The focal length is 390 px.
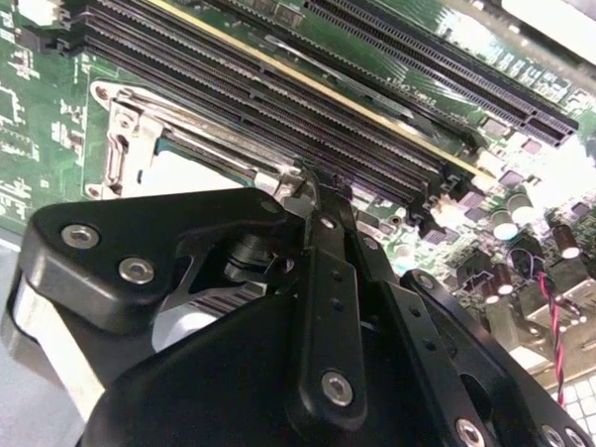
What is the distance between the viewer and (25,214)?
8.08 inches

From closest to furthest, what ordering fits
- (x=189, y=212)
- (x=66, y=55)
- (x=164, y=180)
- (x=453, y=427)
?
(x=453, y=427), (x=189, y=212), (x=66, y=55), (x=164, y=180)

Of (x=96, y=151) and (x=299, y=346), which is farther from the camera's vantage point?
(x=96, y=151)

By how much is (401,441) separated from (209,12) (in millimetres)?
125

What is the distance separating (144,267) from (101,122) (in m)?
0.113

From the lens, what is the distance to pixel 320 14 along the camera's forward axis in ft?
0.356

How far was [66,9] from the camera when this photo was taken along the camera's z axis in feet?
0.388

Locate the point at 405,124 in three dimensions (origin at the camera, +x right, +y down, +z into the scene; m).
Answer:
(0.036, -0.034, 0.132)

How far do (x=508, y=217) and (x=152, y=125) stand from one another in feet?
0.454

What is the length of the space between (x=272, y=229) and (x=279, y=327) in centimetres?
3.5

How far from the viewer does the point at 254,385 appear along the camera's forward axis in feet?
0.212

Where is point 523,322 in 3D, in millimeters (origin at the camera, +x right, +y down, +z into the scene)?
(95, 42, 166)

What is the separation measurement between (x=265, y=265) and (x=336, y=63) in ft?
0.223

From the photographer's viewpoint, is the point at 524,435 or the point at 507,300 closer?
the point at 524,435

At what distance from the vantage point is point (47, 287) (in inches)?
2.64

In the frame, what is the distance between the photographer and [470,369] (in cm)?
9.8

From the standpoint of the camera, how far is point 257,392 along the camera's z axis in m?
0.064

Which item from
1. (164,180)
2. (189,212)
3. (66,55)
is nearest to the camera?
(189,212)

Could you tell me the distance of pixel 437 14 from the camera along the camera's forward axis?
4.35 inches

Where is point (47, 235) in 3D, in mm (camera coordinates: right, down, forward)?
(-43, 2, 67)

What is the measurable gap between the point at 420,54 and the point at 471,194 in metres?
0.047

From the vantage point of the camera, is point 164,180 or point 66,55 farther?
point 164,180

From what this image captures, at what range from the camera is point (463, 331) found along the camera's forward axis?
0.103 meters
